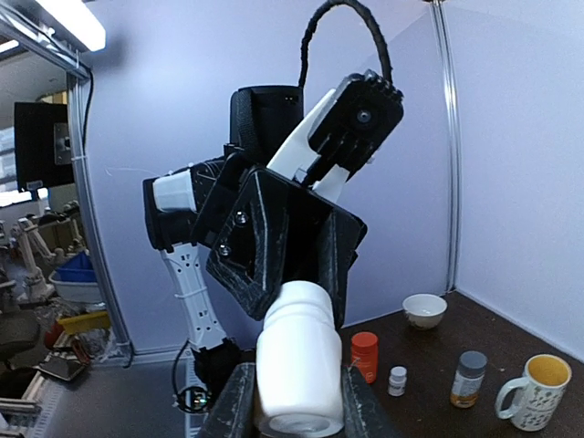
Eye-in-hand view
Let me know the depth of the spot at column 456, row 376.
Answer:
461 mm
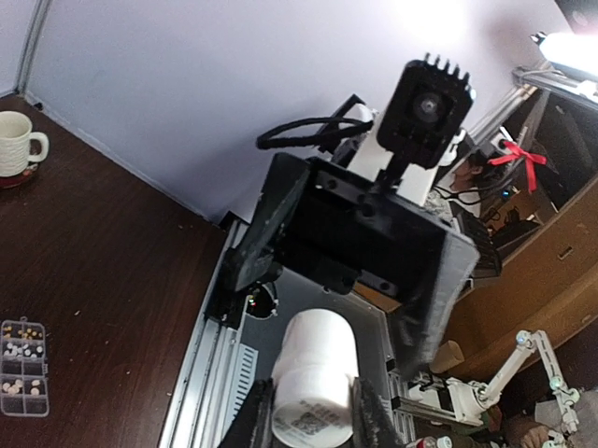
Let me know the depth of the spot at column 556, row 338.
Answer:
2045 mm
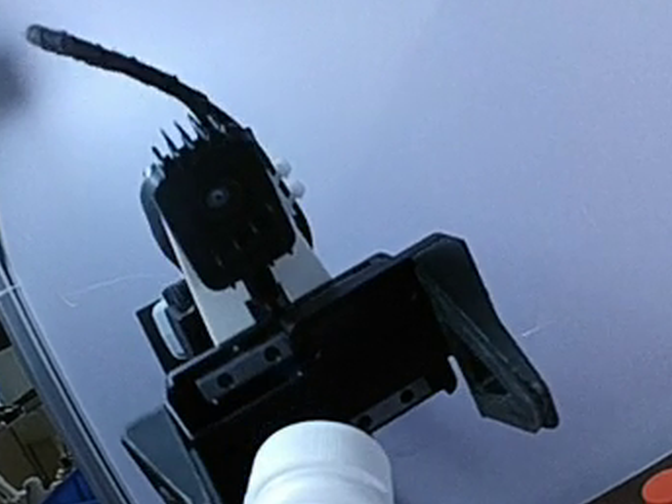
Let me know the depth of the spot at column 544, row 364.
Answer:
766 mm
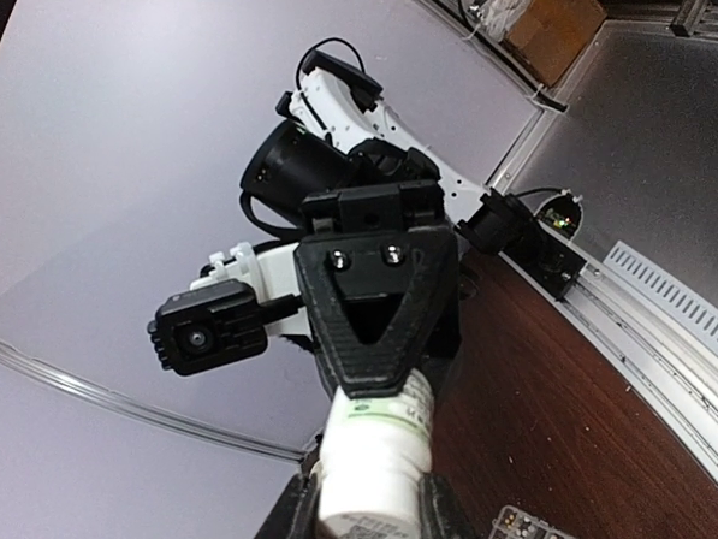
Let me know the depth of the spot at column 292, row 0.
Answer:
533 mm
